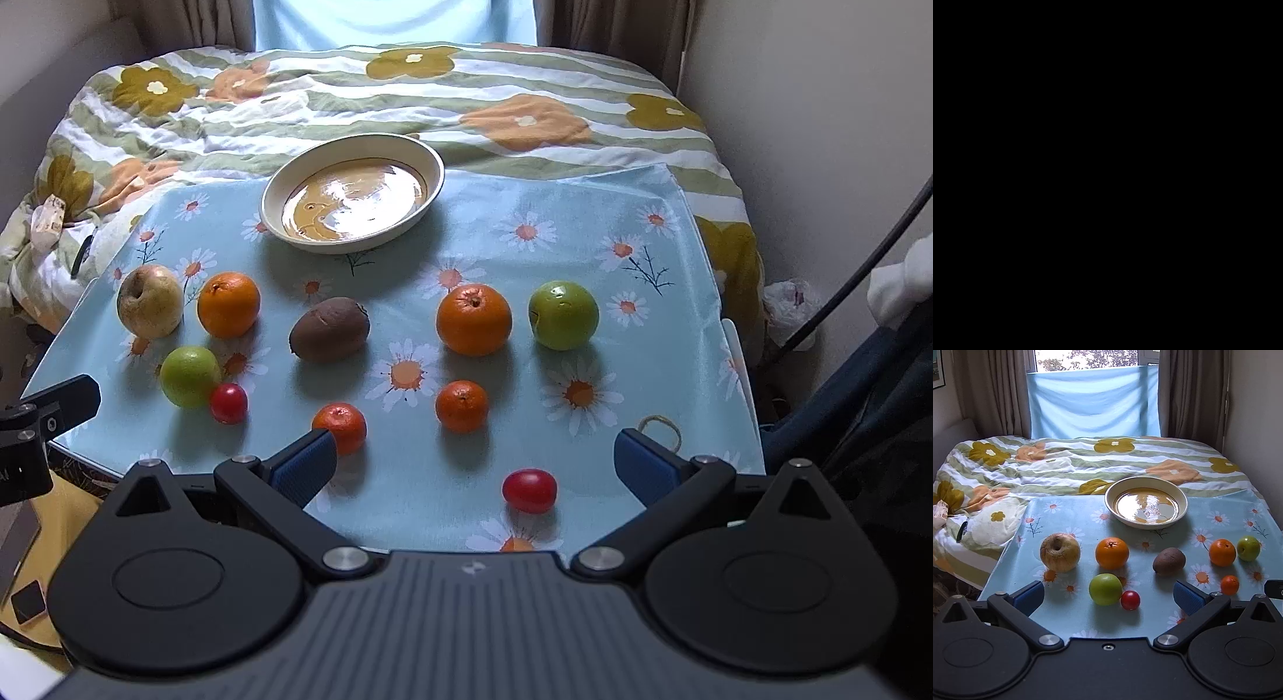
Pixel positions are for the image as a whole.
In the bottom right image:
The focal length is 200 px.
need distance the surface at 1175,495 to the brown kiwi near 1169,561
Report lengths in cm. 22.7 cm
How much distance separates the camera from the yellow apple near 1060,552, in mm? 328 mm
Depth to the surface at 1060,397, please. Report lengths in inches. 55.9 in
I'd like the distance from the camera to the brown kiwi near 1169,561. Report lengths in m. 0.329 m
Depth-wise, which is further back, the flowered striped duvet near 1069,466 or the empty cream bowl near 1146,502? The flowered striped duvet
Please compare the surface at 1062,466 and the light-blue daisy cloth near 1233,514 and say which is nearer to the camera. The light-blue daisy cloth near 1233,514
